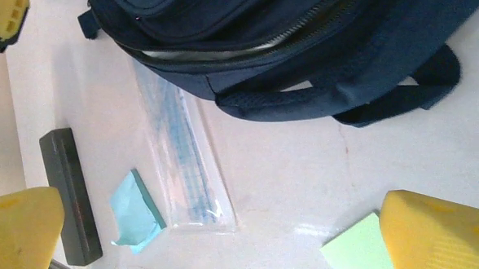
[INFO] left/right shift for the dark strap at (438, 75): 11.3 cm right.
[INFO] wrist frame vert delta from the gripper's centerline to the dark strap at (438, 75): 0.5 cm up.
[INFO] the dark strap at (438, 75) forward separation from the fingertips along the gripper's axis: 8.3 cm.
